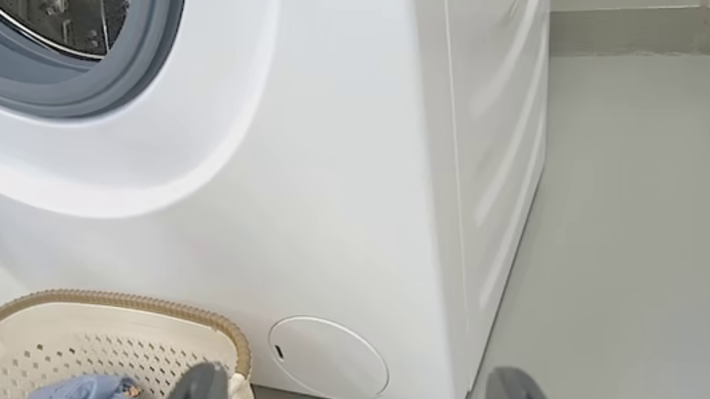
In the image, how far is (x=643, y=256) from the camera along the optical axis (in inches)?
26.61

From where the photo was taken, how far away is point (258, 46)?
0.384 metres

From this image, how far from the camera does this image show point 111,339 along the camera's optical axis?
0.581 m

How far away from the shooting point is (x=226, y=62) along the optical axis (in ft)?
1.333

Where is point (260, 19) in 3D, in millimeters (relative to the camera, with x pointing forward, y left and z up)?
(375, 52, 98)

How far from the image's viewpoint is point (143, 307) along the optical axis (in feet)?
1.808

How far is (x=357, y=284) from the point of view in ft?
1.507

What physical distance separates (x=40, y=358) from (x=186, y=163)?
271 millimetres

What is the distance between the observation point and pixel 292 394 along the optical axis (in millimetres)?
598

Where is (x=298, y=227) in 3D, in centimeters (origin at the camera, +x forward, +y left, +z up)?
(44.7, 3.8, -2.0)

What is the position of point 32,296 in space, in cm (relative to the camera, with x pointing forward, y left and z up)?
(57.7, 28.8, -8.7)

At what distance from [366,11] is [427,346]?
0.795ft

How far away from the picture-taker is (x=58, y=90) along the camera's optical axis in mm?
478

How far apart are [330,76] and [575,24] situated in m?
0.783

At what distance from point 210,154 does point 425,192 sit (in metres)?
0.153

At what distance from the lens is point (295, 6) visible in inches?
13.88

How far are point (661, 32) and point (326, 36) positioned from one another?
810 millimetres
